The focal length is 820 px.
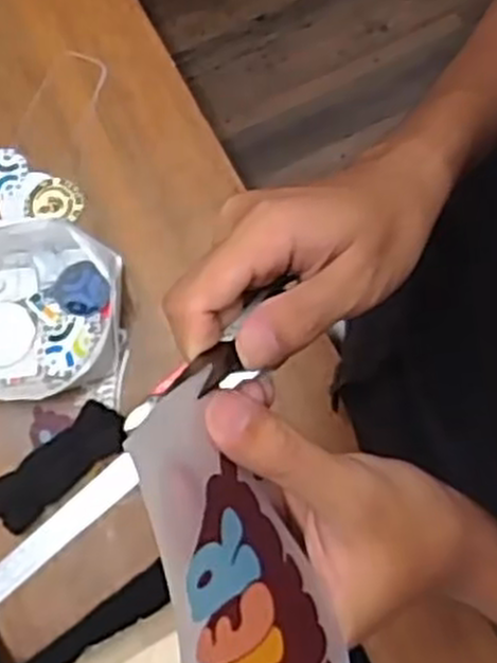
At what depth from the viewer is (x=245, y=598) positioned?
0.260m

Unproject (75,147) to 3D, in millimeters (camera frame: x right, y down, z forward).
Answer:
(-179, -190, 825)

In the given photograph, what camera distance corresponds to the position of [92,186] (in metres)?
0.822

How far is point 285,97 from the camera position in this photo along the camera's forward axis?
5.553ft

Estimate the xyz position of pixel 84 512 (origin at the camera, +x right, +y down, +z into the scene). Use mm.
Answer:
(-146, 156, 765)

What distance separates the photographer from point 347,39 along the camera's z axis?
1.707 m

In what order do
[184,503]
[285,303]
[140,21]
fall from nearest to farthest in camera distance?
[184,503]
[285,303]
[140,21]

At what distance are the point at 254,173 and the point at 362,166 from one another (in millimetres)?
1291

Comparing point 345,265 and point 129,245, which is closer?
point 345,265

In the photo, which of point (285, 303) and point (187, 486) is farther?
point (285, 303)

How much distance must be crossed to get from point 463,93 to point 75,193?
52.0cm

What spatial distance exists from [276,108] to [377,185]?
4.672ft

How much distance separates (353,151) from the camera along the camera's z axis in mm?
1633

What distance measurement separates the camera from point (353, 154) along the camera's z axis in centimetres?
162.4

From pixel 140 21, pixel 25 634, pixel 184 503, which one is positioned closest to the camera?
pixel 184 503

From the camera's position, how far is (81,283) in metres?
0.783

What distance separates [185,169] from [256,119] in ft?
2.947

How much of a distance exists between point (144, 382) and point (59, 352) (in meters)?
0.085

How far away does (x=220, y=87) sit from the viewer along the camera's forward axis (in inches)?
65.94

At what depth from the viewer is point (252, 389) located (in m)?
0.288

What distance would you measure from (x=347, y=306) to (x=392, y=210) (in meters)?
0.051

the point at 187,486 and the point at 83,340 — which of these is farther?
the point at 83,340

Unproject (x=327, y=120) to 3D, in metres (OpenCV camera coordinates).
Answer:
(0.171, -0.453, 1.702)
